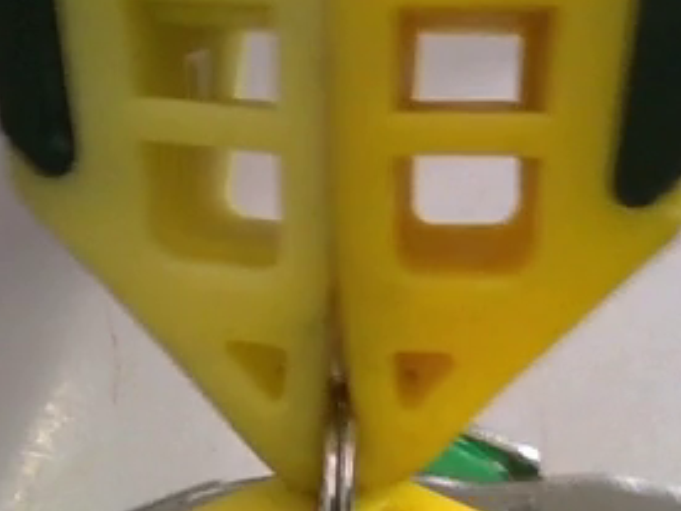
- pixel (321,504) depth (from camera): 83 mm
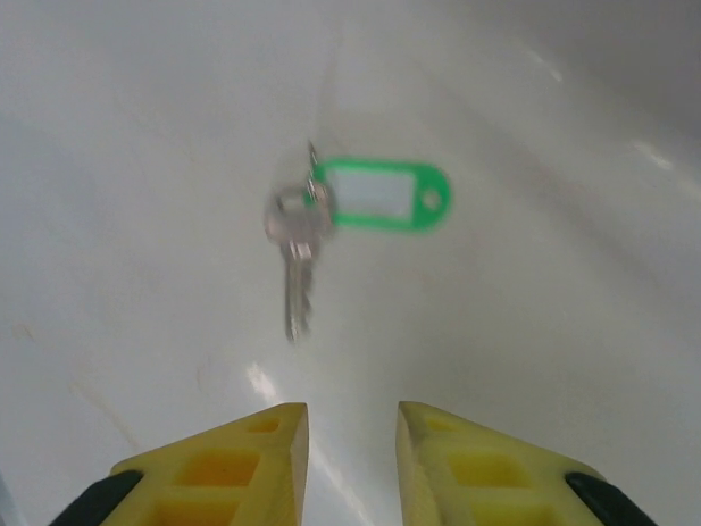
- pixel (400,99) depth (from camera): 150 mm
